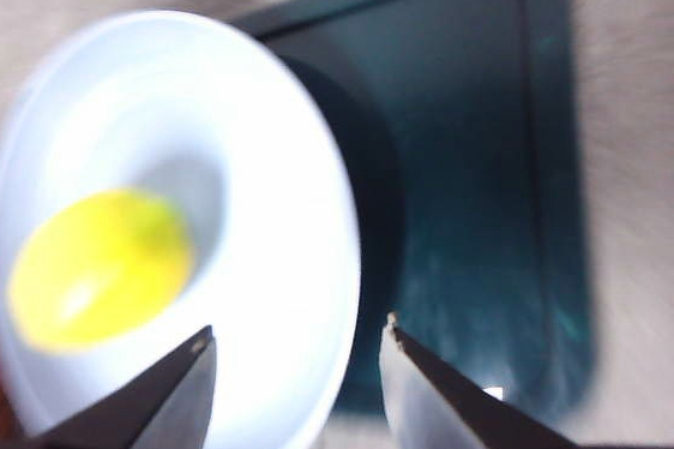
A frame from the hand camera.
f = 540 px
Give your best guess for how wide the lemon is.
A) 51 mm B) 24 mm C) 227 mm D) 107 mm
Answer: A
Estimate the actual length of the lemon.
A) 28 mm B) 73 mm C) 17 mm D) 45 mm
Answer: B
Not the pixel distance, the real one: how far is the lemon near <110, 261> from the black tray near <432, 59>?
A) 235 mm B) 130 mm C) 423 mm
Answer: B
